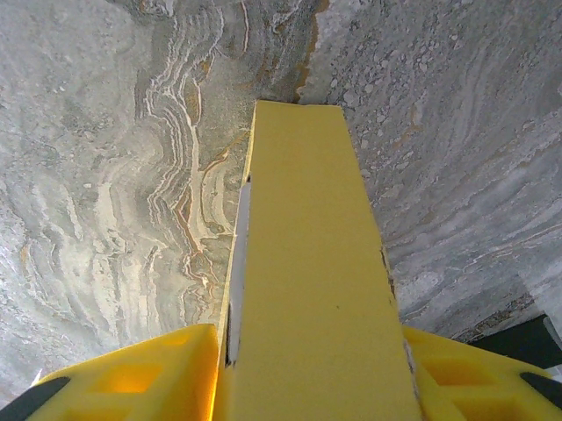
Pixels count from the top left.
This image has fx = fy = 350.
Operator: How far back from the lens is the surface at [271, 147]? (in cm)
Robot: 10 centimeters
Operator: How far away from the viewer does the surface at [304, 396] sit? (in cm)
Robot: 5 centimeters
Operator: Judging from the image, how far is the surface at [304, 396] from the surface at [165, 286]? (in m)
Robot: 0.16 meters
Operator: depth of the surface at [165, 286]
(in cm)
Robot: 19 centimeters
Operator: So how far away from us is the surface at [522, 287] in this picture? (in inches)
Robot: 10 inches
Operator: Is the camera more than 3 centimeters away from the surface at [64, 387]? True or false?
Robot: true
